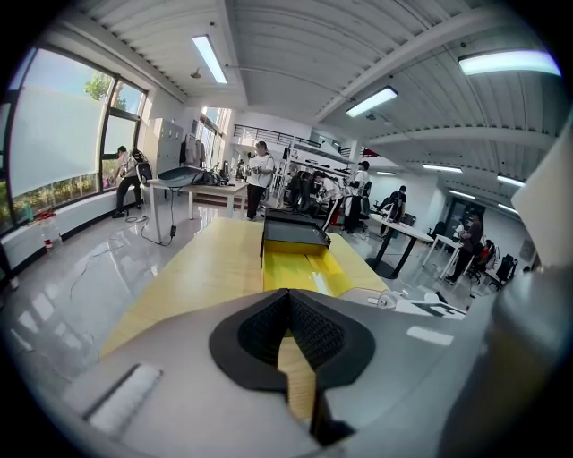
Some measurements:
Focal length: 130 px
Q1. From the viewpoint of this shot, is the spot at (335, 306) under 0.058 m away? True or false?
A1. false

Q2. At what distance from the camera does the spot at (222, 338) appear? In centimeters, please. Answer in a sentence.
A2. From where the picture was taken, the spot at (222, 338) is about 4.8 cm away.

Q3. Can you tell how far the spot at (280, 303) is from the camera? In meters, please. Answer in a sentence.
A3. The distance from the camera to the spot at (280, 303) is 0.097 m.

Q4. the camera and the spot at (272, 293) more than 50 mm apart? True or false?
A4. true

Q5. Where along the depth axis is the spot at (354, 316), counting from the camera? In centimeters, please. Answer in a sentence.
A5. Looking through the camera, the spot at (354, 316) is about 6.7 cm away.

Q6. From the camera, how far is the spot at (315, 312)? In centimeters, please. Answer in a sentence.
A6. The spot at (315, 312) appears at a camera distance of 7.9 cm.

